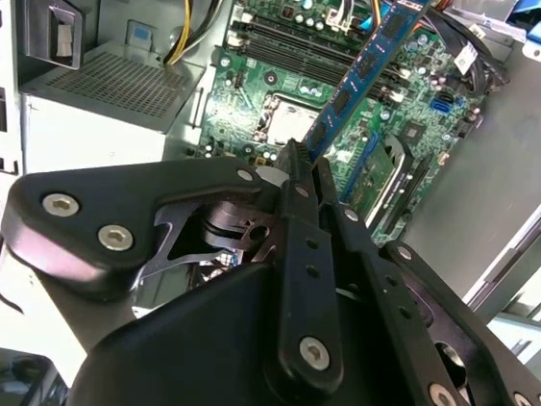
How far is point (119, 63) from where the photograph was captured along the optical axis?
0.295m

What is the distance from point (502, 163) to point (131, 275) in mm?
324

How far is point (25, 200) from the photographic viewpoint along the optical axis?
7.3 cm

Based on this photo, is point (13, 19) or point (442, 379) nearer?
point (442, 379)

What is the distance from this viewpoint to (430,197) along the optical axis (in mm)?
397

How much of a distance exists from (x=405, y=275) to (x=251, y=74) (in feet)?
0.890

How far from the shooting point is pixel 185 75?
316 mm

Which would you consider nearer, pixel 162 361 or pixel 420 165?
pixel 162 361

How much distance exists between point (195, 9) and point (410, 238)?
0.314 m

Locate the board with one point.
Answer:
(286, 71)

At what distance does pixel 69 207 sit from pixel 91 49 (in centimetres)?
30.1

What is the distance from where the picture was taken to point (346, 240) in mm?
114

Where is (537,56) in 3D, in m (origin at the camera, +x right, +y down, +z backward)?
(0.138, -0.076, -0.191)

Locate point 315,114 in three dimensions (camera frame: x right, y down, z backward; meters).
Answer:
(0.042, -0.083, -0.355)

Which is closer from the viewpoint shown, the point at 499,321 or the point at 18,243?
the point at 18,243

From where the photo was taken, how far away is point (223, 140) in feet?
1.239

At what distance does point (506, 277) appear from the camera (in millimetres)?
258

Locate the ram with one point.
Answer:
(367, 65)

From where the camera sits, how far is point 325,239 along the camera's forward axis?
0.102 m
